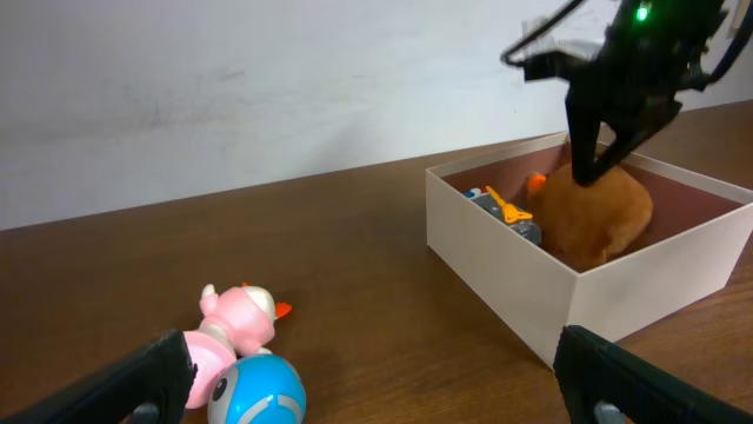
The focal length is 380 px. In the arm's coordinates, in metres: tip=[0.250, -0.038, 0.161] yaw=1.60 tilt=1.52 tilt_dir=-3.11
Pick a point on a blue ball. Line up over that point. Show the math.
Blue ball: at (257, 393)
Going straight down, the gripper lands: below the image
Gap right in the image ≈ -0.079 m
Gap up in the image ≈ 0.074 m
Image right, in the arm's axes = (cos(yaw), sin(yaw)) = (cos(1.60), sin(1.60)) = (-0.029, 1.000)
Image up, in the arm's axes = (-sin(yaw), cos(yaw)) = (-1.000, -0.029)
Move = gap right * image right + gap up * image up = -0.079 * (-0.029, 1.000) + 0.074 * (-1.000, -0.029) = (-0.072, -0.081) m
New position = tip + move = (0.250, -0.038) + (-0.072, -0.081) = (0.178, -0.119) m
Distance to move = sqrt((-0.072)^2 + (-0.081)^2) = 0.108 m
Lined up to begin with (within 0.02 m)? 0.108 >= 0.02, so no
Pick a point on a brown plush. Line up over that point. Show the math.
Brown plush: at (592, 218)
Going straight down, the gripper lands: below the image
Gap right in the image ≈ 0.185 m
Gap up in the image ≈ 0.229 m
Image right, in the arm's axes = (cos(yaw), sin(yaw)) = (cos(1.60), sin(1.60)) = (-0.029, 1.000)
Image up, in the arm's axes = (-sin(yaw), cos(yaw)) = (-1.000, -0.029)
Move = gap right * image right + gap up * image up = 0.185 * (-0.029, 1.000) + 0.229 * (-1.000, -0.029) = (-0.234, 0.178) m
New position = tip + move = (0.250, -0.038) + (-0.234, 0.178) = (0.016, 0.140) m
Distance to move = sqrt((-0.234)^2 + 0.178^2) = 0.294 m
Lined up to begin with (within 0.02 m)? 0.294 >= 0.02, so no
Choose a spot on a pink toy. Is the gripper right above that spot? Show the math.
Pink toy: at (237, 329)
Going straight down, the gripper lands: below the image
Gap right in the image ≈ -0.121 m
Gap up in the image ≈ 0.149 m
Image right, in the arm's axes = (cos(yaw), sin(yaw)) = (cos(1.60), sin(1.60)) = (-0.029, 1.000)
Image up, in the arm's axes = (-sin(yaw), cos(yaw)) = (-1.000, -0.029)
Move = gap right * image right + gap up * image up = -0.121 * (-0.029, 1.000) + 0.149 * (-1.000, -0.029) = (-0.145, -0.125) m
New position = tip + move = (0.250, -0.038) + (-0.145, -0.125) = (0.105, -0.163) m
Distance to move = sqrt((-0.145)^2 + (-0.125)^2) = 0.191 m
Lined up (within 0.02 m)? 0.191 >= 0.02, so no
